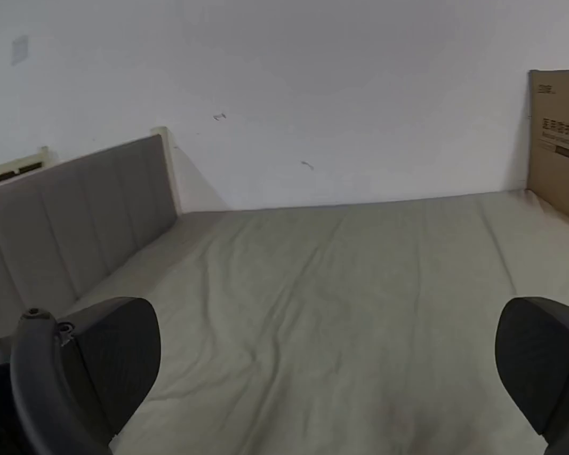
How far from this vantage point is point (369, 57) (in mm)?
922

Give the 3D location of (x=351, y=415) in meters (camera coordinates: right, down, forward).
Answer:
(0.085, 0.283, 0.394)

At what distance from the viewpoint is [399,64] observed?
0.91m

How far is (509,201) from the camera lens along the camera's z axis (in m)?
0.91

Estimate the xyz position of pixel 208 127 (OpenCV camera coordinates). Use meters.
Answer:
(-0.311, -0.385, 1.148)

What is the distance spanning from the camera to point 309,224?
1027mm

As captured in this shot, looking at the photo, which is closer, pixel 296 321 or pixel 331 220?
pixel 296 321

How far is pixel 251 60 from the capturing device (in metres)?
1.00

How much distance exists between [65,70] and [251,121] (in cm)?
108.4

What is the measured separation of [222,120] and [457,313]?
3.364 ft

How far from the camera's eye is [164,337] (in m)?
0.60

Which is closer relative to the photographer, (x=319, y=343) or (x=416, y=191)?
(x=319, y=343)

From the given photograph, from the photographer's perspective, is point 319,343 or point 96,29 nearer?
point 319,343

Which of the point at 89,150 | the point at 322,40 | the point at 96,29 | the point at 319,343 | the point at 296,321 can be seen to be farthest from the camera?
the point at 89,150

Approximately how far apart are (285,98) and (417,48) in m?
0.53

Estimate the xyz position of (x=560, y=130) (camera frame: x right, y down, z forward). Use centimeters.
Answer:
(93.7, -27.9, 70.2)

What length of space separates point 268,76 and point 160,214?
2.199 ft

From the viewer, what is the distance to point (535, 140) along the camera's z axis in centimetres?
87.0

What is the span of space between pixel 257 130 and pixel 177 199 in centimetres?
47.0

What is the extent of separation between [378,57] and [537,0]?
2.449 ft

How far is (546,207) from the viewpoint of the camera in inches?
31.68

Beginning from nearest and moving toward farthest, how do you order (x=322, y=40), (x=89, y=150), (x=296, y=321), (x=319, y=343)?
(x=319, y=343) < (x=296, y=321) < (x=322, y=40) < (x=89, y=150)

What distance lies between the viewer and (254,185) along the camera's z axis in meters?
1.22
